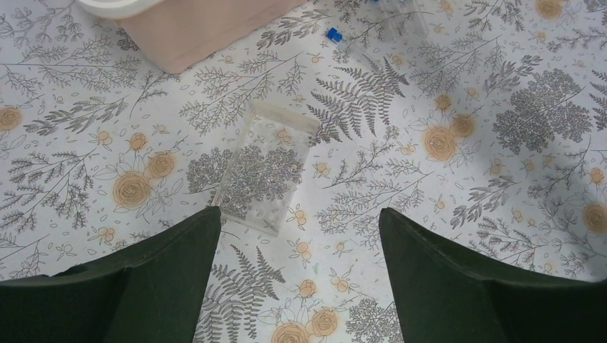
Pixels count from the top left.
viewer distance to pixel (565, 60):
43 centimeters
estimated depth of pixel (550, 17):
44 centimeters
pixel (204, 232) distance from viewpoint:
13 centimeters
depth to pixel (259, 301):
33 centimeters
depth reading for pixel (56, 83):
35 centimeters
